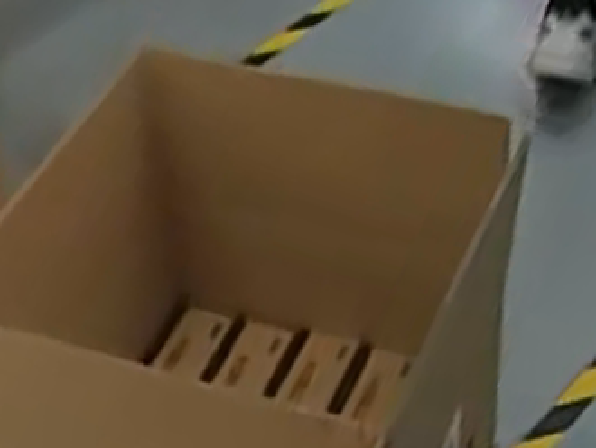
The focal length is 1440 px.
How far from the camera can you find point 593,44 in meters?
2.547

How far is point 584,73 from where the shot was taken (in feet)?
8.553

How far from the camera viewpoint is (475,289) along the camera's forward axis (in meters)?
1.618

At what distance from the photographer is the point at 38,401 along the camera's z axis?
55.61 inches

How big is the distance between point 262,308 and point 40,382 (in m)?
0.650

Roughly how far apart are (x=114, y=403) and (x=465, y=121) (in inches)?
19.62

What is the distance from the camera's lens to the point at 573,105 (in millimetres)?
2731

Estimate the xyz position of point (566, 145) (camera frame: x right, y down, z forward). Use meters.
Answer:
(0.528, -0.153, 2.857)

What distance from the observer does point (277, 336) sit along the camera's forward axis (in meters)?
1.954

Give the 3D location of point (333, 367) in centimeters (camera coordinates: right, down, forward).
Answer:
(4.7, 19.2, 191.5)

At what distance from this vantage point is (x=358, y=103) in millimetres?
1590

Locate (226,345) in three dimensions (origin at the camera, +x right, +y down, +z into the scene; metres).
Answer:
(-0.097, 0.166, 1.951)

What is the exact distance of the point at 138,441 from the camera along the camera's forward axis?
1387mm

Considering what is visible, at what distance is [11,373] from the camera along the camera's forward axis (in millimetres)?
1396
